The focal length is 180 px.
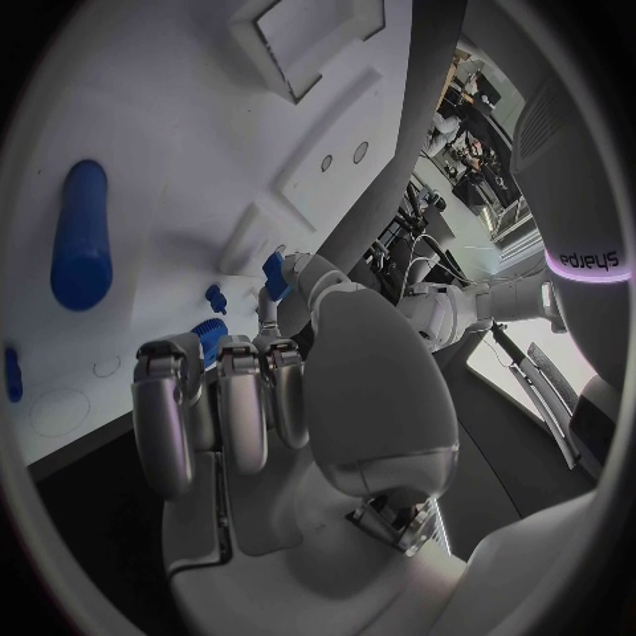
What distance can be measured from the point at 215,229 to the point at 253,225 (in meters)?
0.028

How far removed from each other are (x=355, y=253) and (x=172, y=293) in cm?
51.9

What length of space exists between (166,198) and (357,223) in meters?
0.341

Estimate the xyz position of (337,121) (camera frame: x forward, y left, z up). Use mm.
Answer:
(95, -16, 110)

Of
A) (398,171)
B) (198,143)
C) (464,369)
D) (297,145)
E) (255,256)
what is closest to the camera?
(198,143)

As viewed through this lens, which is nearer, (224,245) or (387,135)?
(224,245)

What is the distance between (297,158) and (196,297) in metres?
0.113

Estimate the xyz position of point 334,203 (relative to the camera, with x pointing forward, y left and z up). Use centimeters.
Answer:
(18.6, -2.4, 10.4)

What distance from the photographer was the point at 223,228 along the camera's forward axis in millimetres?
103

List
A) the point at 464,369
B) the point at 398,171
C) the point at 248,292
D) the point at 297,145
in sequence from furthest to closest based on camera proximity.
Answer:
the point at 464,369 → the point at 398,171 → the point at 248,292 → the point at 297,145

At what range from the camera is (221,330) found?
0.562ft

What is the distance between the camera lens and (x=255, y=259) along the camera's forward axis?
145 mm

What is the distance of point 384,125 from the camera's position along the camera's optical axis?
134 mm

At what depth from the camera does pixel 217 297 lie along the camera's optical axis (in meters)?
0.133

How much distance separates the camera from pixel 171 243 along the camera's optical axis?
0.075 m

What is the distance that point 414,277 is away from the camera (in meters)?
1.364

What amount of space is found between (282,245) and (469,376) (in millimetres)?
2401

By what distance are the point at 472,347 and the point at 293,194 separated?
2.759 m

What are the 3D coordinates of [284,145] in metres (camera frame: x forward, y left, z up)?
(0.091, 0.019, 0.087)

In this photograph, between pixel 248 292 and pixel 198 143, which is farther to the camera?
pixel 248 292

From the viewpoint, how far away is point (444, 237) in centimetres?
120.8

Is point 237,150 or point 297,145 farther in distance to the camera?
point 297,145

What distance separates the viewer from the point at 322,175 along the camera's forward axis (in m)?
0.131
